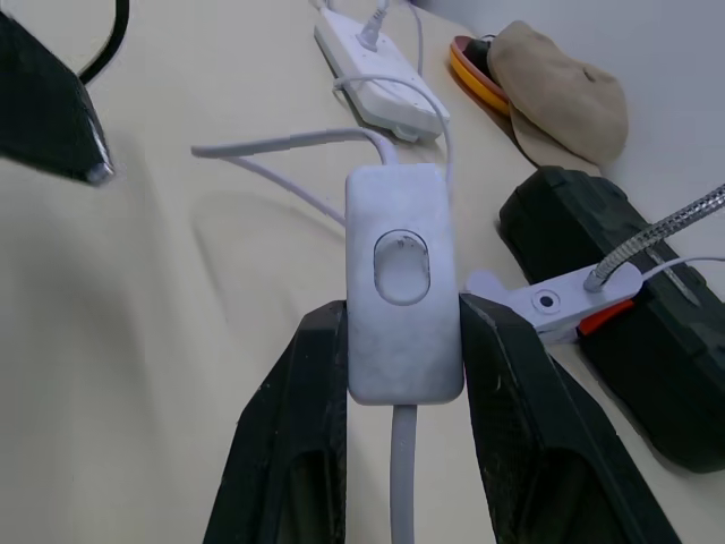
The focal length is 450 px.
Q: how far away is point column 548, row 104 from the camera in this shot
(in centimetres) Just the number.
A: 49
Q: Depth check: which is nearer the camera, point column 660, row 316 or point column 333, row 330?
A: point column 333, row 330
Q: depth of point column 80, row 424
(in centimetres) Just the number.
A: 15
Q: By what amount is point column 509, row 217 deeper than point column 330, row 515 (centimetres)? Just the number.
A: 30
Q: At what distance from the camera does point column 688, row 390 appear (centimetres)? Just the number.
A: 26
